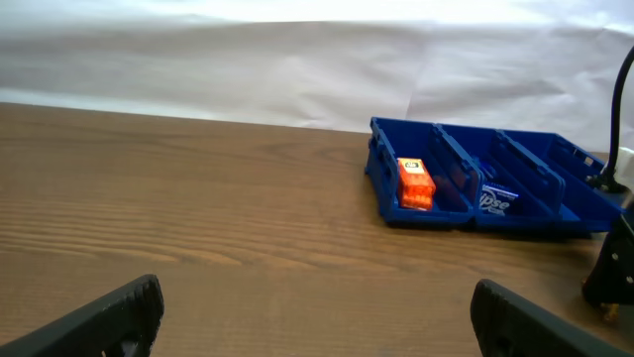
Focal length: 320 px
What lateral offset do the fingertips have to make up to be aligned with the orange candy near (417, 187)?
A: left by 4.5 inches B: right by 4.5 inches
-> B: right by 4.5 inches
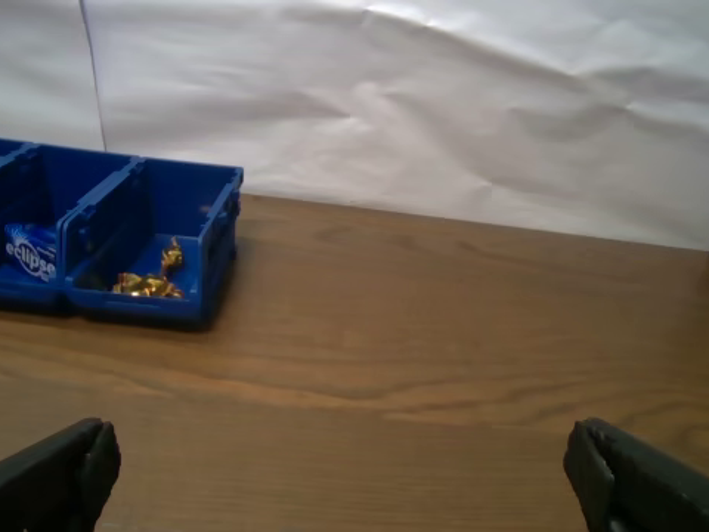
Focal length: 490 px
What lateral offset do the fingertips have to make up to be aligned with the blue candy pack near (30, 238)?
A: left by 10.2 inches B: right by 10.2 inches
-> A: left by 10.2 inches
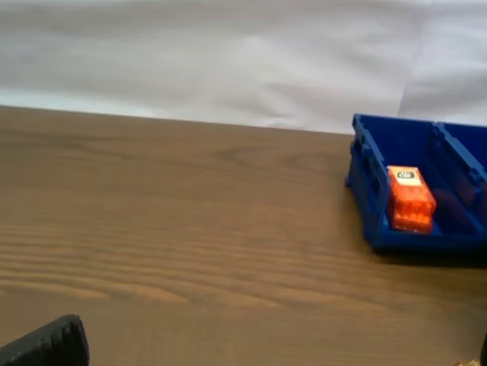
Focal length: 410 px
What lateral offset do the fingertips have to make up to be aligned with the orange candy near (413, 204)?
A: right by 4.6 inches B: left by 4.6 inches
-> A: right by 4.6 inches
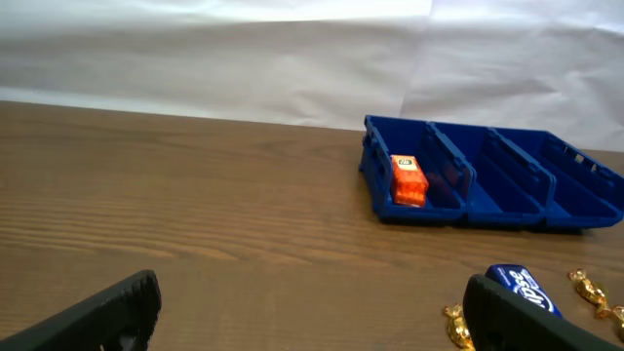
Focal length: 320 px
What lateral offset do the fingertips have to make up to be aligned with the orange candy near (410, 184)?
A: right by 4.6 inches B: left by 4.6 inches
-> A: right by 4.6 inches
